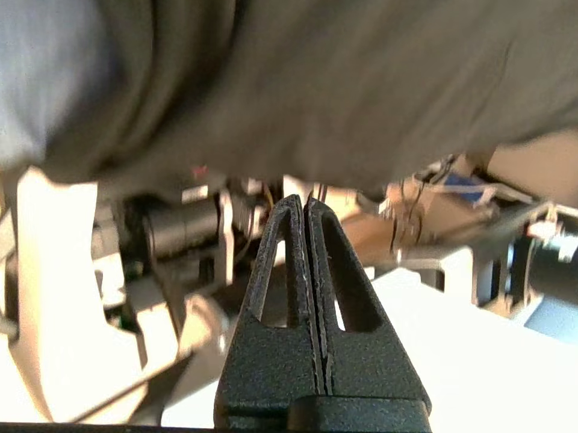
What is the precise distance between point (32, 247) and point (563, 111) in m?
0.583

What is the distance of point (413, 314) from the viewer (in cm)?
34.0

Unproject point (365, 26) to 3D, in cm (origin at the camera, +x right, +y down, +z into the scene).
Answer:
(2.9, -7.2, 15.0)

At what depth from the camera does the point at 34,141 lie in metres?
0.124

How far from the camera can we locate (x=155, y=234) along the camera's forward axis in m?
0.604

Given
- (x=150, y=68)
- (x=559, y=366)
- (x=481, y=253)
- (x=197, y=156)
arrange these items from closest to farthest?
(x=150, y=68)
(x=197, y=156)
(x=559, y=366)
(x=481, y=253)

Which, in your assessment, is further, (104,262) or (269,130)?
(104,262)

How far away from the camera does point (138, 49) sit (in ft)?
0.363

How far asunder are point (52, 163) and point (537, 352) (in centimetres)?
33.4

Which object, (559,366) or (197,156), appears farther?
(559,366)

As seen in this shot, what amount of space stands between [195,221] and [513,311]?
0.479m

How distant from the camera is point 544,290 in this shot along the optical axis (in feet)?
1.623

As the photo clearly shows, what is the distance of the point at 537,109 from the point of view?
1.065 ft

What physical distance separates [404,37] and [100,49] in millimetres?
122

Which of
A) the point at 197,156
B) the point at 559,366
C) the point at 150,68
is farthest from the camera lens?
the point at 559,366

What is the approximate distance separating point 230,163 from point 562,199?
1.267 m

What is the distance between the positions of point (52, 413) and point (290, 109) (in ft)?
2.193

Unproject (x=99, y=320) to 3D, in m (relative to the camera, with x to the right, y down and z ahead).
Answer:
(-0.286, 0.156, 0.566)

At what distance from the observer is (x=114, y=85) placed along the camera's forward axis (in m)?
0.119

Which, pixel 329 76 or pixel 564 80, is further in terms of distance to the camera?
pixel 564 80

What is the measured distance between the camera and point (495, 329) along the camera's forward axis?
31.6 centimetres

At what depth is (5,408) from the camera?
56.2cm

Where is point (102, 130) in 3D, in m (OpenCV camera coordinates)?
(-0.062, -0.029, 0.126)
